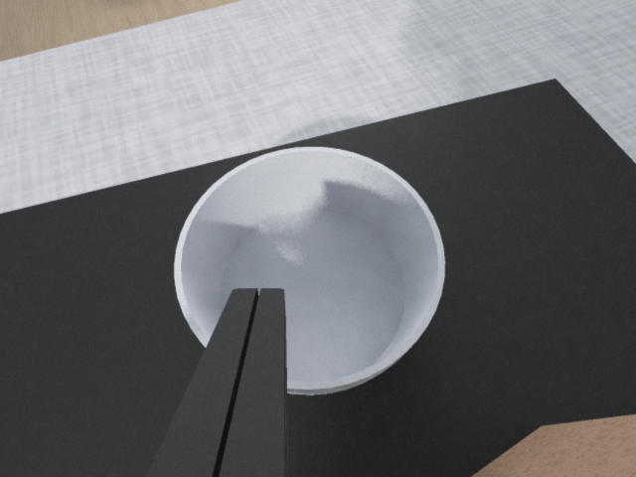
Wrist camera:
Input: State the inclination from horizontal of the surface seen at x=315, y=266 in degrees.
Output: 0
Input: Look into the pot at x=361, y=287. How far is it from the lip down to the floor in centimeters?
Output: 4.1
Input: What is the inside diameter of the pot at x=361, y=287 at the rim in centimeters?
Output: 9.9
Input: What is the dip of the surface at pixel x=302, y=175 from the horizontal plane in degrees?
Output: 85
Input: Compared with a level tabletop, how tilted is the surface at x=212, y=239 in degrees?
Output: 83
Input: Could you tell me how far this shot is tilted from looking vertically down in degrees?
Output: 29
